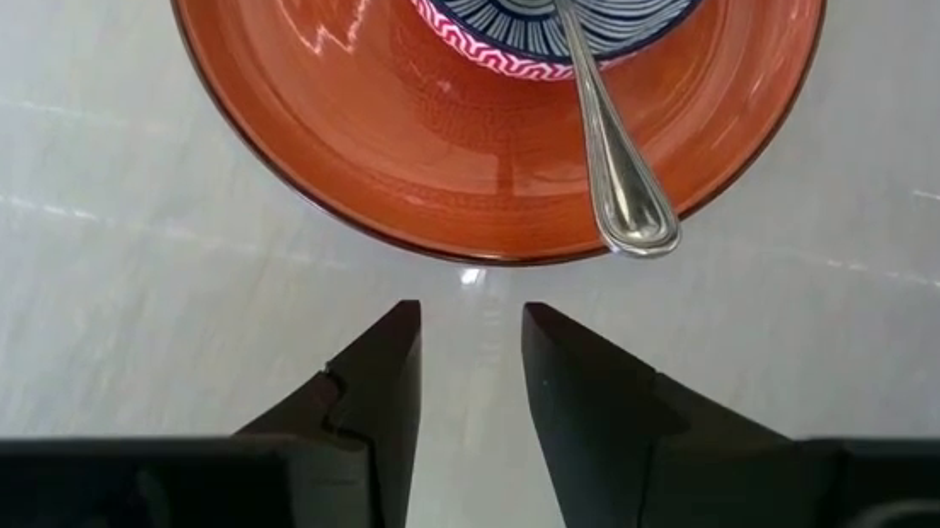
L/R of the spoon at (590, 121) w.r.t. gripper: right
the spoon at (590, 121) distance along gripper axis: 5.8 cm
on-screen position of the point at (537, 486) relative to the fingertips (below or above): below
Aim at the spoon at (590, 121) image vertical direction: up
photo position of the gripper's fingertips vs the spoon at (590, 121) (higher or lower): lower
